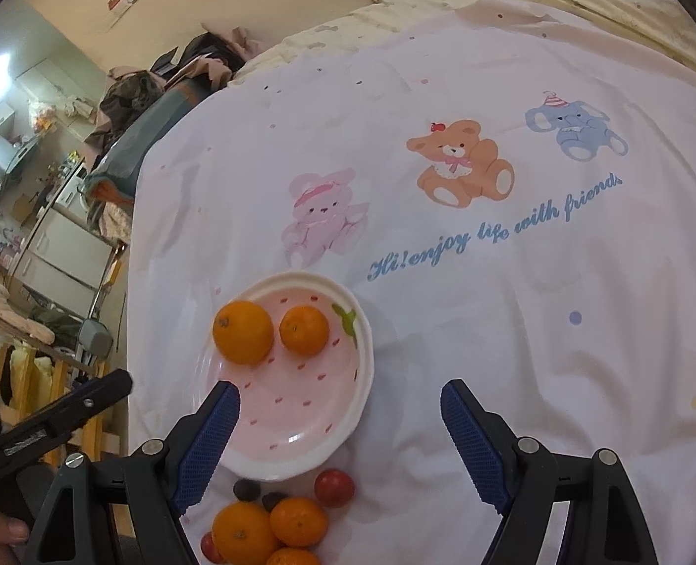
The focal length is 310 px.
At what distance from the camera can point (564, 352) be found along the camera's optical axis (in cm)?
17.1

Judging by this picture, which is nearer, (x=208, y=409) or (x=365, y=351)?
(x=208, y=409)

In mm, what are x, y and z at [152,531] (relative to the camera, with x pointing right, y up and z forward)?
(-41, -51, 38)

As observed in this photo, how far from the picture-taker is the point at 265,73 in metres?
0.645

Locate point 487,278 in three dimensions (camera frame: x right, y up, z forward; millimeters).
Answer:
(111, 5, 227)

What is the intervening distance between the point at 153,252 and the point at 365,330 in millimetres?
386

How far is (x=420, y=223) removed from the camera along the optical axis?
280 mm

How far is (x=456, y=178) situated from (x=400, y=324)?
6.45 inches

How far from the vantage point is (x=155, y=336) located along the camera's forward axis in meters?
0.341

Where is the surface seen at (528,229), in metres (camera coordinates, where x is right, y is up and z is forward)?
(0.155, 0.048, 0.229)

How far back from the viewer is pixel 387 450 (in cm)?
19.6

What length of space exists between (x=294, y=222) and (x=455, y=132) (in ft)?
0.733

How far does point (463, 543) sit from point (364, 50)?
0.825m

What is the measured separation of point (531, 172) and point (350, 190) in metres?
0.202

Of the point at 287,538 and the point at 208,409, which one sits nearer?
the point at 208,409

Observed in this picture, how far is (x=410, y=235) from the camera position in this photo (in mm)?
280

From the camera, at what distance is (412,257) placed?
0.878 ft

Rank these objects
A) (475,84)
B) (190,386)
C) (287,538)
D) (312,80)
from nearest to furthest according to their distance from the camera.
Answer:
(287,538) → (190,386) → (475,84) → (312,80)

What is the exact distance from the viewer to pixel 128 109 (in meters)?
0.589

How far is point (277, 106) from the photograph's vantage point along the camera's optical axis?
20.17 inches

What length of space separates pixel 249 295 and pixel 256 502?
209mm

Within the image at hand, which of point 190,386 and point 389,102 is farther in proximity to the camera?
point 389,102

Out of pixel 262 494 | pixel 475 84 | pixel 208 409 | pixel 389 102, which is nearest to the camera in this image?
pixel 208 409
